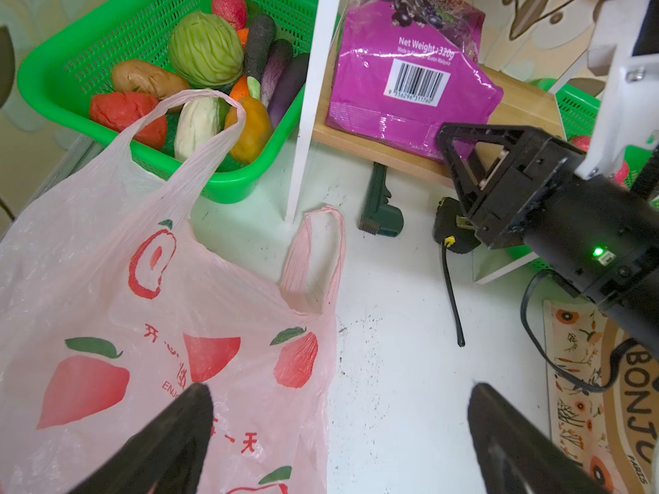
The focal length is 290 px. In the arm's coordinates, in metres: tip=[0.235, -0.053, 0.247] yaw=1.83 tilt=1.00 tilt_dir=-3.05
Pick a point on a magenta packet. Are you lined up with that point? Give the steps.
Magenta packet: at (412, 82)
Going straight down, the gripper lands at: (287, 407)
Gap right in the image ≈ 0.058 m
Gap up in the image ≈ 0.192 m
Image right, in the arm's axes = (cos(yaw), sin(yaw)) = (cos(1.83), sin(1.83)) = (-0.256, 0.967)
Image up, in the arm's axes = (-sin(yaw), cos(yaw)) = (-0.967, -0.256)
Move = gap right × image right + gap up × image up = 0.058 × (-0.256, 0.967) + 0.192 × (-0.967, -0.256) = (-0.201, 0.007) m
New position = tip + move = (0.235, -0.053) + (-0.201, 0.007) = (0.034, -0.046) m
Length of the move = √((-0.201)² + 0.007²) = 0.201 m
Lined up (within 0.02 m)? 0.201 ≥ 0.02, so no
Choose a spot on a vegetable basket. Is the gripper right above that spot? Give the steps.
Vegetable basket: at (64, 73)
Going straight down, the gripper lands at: (287, 407)
Gap right in the image ≈ -0.270 m
Gap up in the image ≈ 0.302 m
Image right, in the arm's axes = (cos(yaw), sin(yaw)) = (cos(1.83), sin(1.83)) = (-0.256, 0.967)
Image up, in the arm's axes = (-sin(yaw), cos(yaw)) = (-0.967, -0.256)
Move = gap right × image right + gap up × image up = -0.270 × (-0.256, 0.967) + 0.302 × (-0.967, -0.256) = (-0.223, -0.338) m
New position = tip + move = (0.235, -0.053) + (-0.223, -0.338) = (0.012, -0.391) m
Length of the move = √((-0.223)² + (-0.338)²) = 0.405 m
Lined up (within 0.02 m)? 0.405 ≥ 0.02, so no
